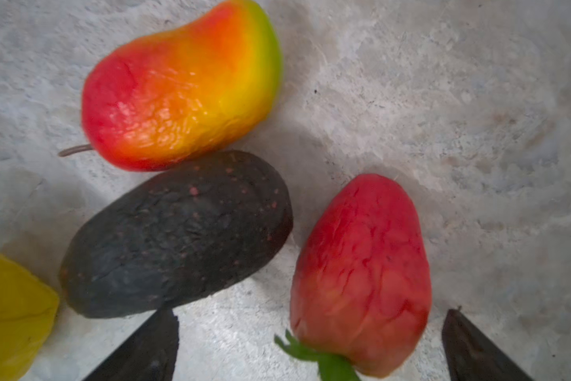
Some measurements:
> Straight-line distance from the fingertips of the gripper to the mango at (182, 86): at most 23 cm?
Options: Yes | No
Yes
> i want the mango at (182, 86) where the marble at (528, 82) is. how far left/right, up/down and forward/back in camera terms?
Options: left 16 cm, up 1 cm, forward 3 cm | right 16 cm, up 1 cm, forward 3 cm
right 16 cm, up 1 cm, forward 3 cm
